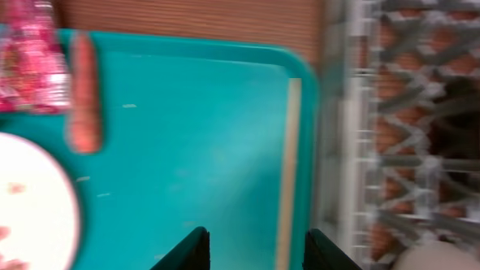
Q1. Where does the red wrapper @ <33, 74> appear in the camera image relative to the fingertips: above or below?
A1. above

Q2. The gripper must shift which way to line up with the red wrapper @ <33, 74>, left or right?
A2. left

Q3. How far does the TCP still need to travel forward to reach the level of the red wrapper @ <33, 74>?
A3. approx. 7.9 inches

